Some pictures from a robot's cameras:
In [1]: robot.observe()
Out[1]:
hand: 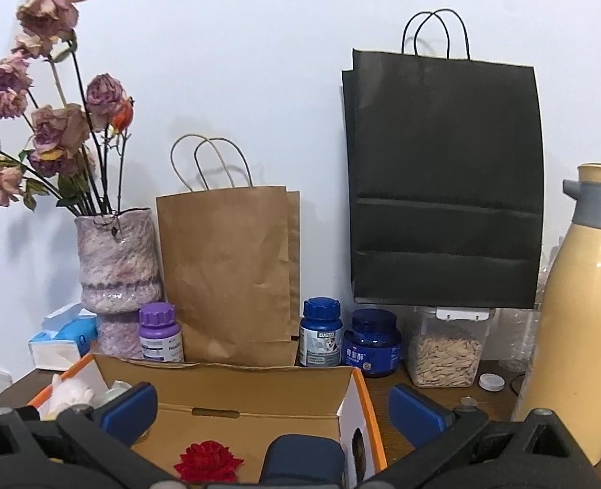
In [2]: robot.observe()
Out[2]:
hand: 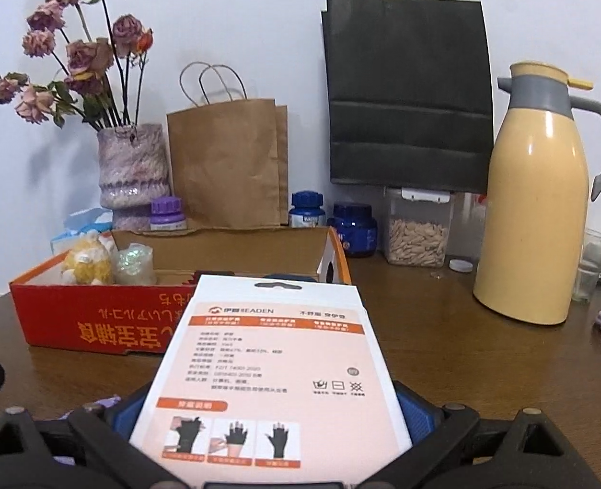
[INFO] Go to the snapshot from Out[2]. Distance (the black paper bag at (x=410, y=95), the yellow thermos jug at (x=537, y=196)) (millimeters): 243
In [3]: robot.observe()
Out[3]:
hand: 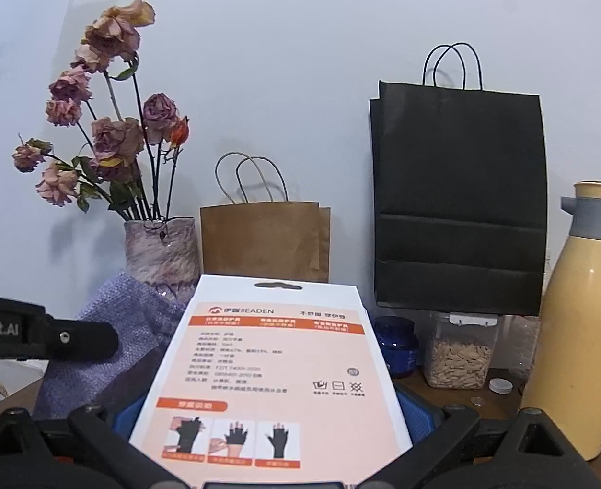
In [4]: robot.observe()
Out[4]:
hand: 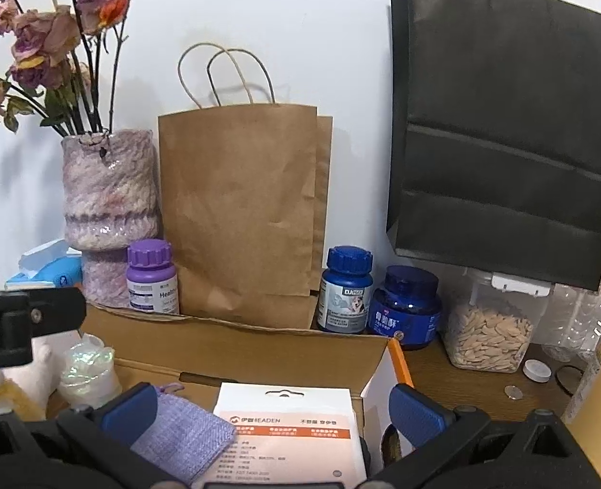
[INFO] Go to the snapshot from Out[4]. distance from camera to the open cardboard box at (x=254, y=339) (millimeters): 293
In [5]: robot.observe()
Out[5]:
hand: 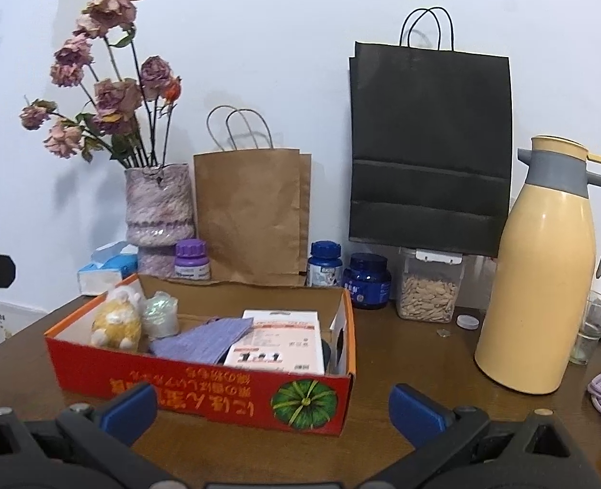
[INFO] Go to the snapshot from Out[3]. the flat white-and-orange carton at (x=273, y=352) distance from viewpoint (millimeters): 131
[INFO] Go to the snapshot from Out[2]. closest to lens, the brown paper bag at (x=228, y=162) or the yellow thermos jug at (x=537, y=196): yellow thermos jug
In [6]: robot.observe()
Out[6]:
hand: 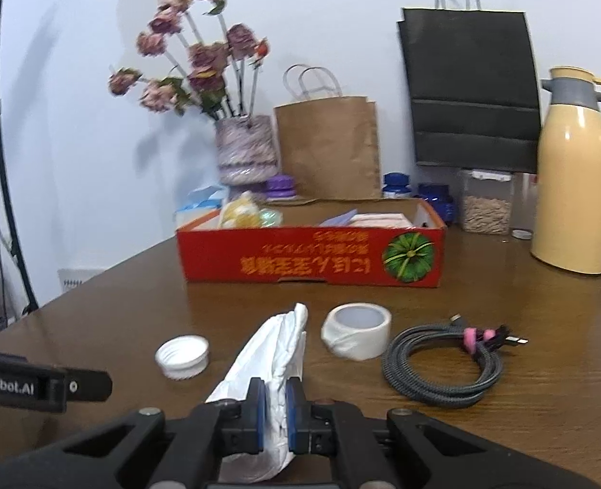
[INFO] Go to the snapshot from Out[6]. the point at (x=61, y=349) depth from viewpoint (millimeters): 294
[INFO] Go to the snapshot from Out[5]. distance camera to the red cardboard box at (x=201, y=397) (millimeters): 293
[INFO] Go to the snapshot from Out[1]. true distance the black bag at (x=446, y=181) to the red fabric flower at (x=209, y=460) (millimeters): 392
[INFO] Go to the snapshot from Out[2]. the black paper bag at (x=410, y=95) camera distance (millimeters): 481
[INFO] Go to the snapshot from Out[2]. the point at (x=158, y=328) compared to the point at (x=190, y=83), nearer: point at (x=158, y=328)
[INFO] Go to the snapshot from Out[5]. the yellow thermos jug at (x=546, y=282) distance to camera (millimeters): 334
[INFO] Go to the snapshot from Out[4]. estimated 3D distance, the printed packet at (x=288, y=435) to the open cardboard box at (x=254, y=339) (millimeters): 115
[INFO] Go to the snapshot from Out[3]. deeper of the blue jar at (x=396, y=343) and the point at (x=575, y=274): blue jar at (x=396, y=343)
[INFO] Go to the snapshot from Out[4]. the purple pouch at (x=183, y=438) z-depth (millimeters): 180
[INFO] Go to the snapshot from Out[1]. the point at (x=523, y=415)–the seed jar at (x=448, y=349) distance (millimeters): 146
